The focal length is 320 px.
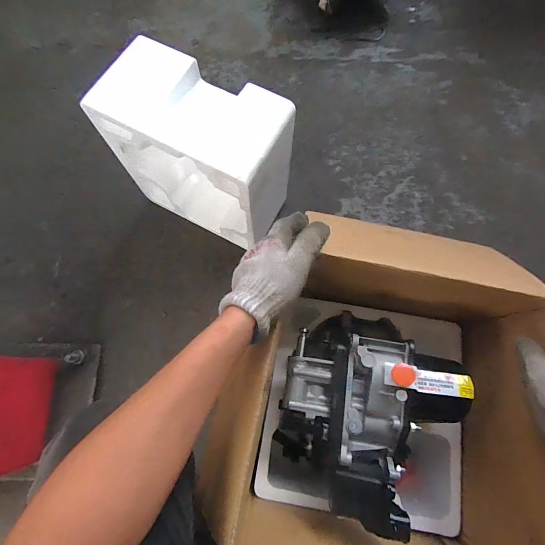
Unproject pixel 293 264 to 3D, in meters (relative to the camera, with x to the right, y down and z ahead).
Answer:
(0.021, -0.008, 0.322)

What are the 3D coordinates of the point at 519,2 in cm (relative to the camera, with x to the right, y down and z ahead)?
(77.0, -84.3, 100.6)

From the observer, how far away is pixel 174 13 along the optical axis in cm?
86.9

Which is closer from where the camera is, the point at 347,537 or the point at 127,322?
the point at 347,537

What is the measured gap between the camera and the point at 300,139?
2.552 feet

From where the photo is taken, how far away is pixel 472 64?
79.8 cm

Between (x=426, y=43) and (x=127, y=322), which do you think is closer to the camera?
(x=127, y=322)

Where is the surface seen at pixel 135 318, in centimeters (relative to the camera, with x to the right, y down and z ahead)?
(-28.7, 9.6, 67.5)

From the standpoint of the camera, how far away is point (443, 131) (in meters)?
0.79

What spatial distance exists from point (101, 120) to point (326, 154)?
47.1cm

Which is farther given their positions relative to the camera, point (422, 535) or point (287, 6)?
point (287, 6)

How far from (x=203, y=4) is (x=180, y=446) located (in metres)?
1.08

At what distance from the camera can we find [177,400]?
0.27 metres

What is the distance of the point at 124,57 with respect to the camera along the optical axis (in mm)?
478

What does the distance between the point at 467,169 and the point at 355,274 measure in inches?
21.58

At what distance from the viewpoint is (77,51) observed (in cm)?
82.1

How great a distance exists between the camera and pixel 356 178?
74.3 centimetres

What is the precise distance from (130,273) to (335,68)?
27.22 inches

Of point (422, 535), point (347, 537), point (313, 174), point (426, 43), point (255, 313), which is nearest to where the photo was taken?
point (255, 313)

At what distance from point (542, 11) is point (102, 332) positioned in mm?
1536

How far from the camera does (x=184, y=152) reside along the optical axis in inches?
17.27

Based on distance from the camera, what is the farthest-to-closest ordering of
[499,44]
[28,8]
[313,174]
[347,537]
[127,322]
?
[499,44] > [28,8] > [313,174] > [127,322] > [347,537]

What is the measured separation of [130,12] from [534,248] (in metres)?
1.18
